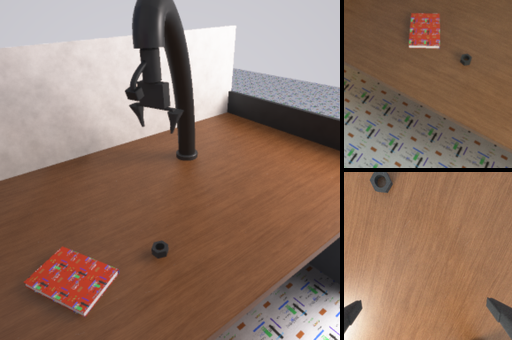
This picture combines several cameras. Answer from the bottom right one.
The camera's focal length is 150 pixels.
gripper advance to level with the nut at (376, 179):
26.0 cm
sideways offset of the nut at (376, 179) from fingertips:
10.0 cm to the left
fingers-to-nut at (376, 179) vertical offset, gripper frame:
13.6 cm up
